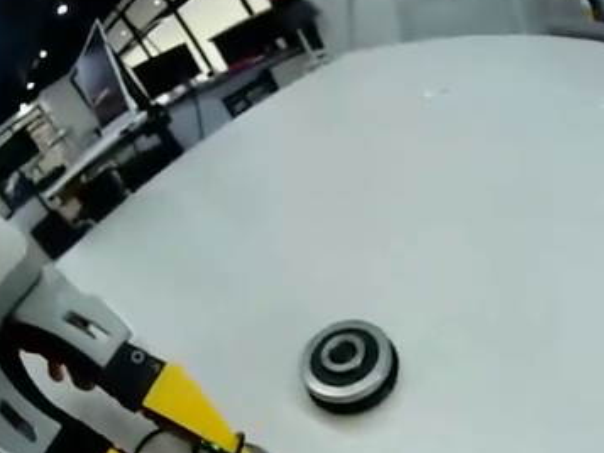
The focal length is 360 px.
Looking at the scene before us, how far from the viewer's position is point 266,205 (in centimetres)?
34.0

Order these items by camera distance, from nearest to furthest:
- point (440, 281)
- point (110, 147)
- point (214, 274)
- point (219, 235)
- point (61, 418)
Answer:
point (61, 418) < point (440, 281) < point (214, 274) < point (219, 235) < point (110, 147)

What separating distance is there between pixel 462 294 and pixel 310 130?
1.186 feet

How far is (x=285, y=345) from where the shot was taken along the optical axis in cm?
18.8

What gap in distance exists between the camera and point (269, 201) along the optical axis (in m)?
0.344

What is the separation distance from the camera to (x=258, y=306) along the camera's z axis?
223 millimetres

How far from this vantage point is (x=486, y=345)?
5.69 inches

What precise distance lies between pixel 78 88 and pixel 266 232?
5.149m

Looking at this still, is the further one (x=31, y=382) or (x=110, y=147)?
(x=110, y=147)

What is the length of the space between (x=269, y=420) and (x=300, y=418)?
16 mm

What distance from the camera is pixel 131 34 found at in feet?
11.957

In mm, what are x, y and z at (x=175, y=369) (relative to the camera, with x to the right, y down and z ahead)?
(-49, 55, 125)

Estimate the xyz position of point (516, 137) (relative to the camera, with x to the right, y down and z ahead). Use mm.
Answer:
(206, -93, 289)

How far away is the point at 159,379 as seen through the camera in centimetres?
12.0

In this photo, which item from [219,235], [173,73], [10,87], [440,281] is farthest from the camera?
[10,87]

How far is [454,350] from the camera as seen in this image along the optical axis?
0.489 feet

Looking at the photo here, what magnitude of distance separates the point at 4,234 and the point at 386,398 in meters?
0.181

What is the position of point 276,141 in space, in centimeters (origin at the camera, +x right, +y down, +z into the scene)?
(-3.3, -12.3, 50.4)

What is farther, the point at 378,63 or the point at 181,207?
the point at 378,63

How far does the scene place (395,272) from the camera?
20.6cm

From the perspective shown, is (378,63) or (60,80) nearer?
(378,63)

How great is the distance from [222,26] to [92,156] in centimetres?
319.2

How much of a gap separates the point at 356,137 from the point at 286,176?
0.322 ft
